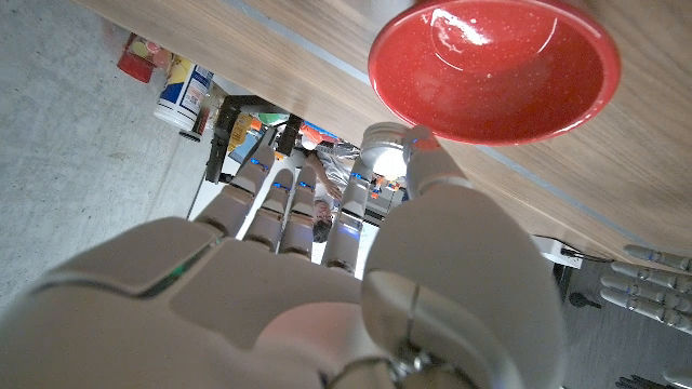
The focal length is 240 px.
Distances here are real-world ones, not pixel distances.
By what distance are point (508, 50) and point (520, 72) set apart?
0.03 m

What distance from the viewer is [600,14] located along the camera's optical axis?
15.5cm

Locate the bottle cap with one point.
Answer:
[383, 146]

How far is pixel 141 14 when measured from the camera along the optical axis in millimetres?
376

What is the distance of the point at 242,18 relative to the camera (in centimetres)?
29.2

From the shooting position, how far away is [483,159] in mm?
401

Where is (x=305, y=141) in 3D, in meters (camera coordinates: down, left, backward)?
(-0.235, 0.154, -1.024)

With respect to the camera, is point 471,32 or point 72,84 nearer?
point 471,32

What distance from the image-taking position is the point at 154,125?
3.460 feet

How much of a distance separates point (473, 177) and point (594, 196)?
0.579 feet

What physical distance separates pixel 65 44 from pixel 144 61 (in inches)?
5.99

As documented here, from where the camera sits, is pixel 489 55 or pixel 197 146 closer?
pixel 489 55

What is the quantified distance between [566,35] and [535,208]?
458 mm

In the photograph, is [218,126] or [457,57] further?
[218,126]

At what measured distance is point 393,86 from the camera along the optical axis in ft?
0.77

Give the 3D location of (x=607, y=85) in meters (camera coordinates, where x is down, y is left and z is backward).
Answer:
(-0.061, -0.153, -0.138)

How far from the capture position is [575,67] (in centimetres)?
16.9

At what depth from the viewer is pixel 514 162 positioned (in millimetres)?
374
